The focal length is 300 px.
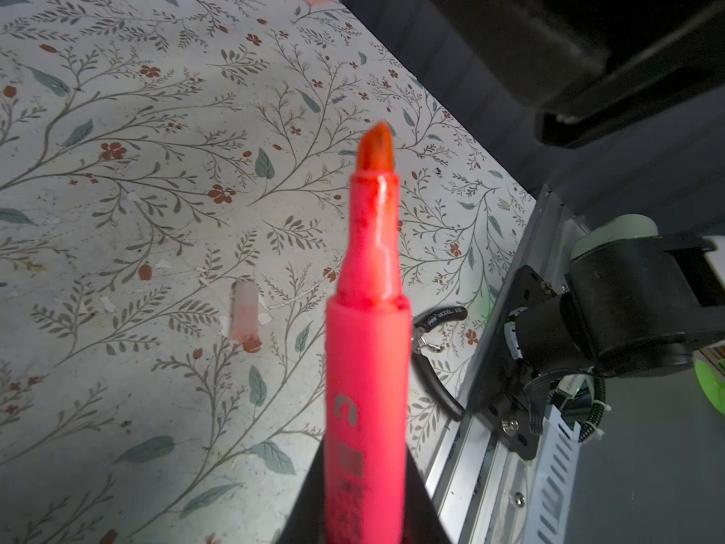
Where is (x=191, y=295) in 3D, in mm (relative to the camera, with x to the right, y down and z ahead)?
(-114, 15, 203)

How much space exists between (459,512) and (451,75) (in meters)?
0.543

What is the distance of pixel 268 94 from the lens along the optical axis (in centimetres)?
31.4

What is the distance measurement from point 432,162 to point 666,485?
424mm

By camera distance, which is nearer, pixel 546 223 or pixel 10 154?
pixel 10 154

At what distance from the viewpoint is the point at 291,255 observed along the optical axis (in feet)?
0.813

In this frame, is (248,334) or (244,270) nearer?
(248,334)

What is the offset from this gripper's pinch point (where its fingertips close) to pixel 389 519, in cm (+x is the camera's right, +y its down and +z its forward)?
(0.6, -0.8, -3.7)

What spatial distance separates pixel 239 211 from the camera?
244 mm

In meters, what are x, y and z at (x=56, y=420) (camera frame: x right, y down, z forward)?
(-0.153, 0.069, 0.151)

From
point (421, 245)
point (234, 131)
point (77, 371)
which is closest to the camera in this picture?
point (77, 371)

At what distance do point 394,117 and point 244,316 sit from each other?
0.312m

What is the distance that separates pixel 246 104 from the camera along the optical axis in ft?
0.968

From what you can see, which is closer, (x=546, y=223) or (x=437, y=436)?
(x=437, y=436)

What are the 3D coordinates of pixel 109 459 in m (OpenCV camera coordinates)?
(-0.129, 0.089, 0.154)

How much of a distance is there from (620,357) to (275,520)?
9.66 inches

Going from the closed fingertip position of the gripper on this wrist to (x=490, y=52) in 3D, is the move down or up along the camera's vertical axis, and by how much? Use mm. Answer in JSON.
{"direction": "up", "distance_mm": 96}

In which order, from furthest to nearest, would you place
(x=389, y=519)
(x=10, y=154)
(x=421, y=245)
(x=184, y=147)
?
(x=421, y=245)
(x=184, y=147)
(x=10, y=154)
(x=389, y=519)

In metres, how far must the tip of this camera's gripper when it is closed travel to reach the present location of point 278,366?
0.128

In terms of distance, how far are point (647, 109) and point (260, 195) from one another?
242mm

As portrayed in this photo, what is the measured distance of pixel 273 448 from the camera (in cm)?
18.7

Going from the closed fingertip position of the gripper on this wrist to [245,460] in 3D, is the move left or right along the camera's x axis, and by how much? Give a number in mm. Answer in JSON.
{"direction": "left", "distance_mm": 67}

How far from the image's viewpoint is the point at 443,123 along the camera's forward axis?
44.7cm

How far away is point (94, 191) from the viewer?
0.664ft

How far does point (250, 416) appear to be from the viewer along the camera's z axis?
0.621ft

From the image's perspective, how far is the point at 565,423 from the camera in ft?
0.998

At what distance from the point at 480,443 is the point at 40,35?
458 mm
